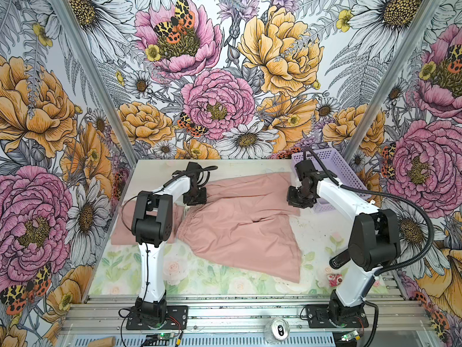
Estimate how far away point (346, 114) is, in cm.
105.9
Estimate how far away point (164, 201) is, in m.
0.591
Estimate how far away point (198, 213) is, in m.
0.949
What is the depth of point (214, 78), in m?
0.929
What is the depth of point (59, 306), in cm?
72.9
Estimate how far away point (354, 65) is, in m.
0.889
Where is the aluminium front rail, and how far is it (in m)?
(94, 316), 0.759 m
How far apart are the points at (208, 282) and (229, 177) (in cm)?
53.6
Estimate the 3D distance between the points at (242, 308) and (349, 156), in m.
0.955
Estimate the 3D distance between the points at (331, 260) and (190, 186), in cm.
62.2
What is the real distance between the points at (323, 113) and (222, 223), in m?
0.703
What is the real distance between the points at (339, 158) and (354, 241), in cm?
74.0
